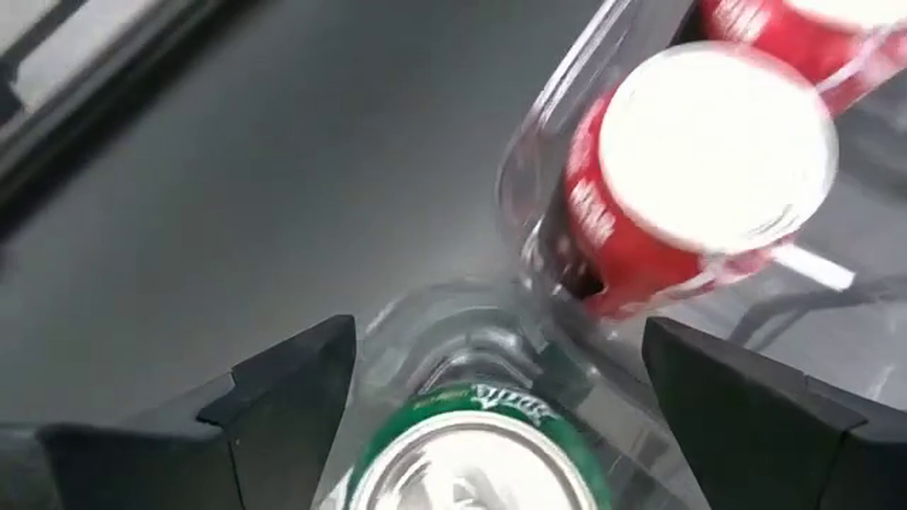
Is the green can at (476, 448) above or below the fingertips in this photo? below
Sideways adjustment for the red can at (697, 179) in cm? 4.9 cm right
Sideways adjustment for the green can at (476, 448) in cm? 0.6 cm left
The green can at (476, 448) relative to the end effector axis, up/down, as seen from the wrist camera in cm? 1.6 cm down
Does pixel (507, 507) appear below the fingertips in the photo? yes
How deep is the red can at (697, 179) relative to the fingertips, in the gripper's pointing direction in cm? 1.6 cm
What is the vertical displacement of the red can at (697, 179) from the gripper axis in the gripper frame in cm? 3.6 cm up
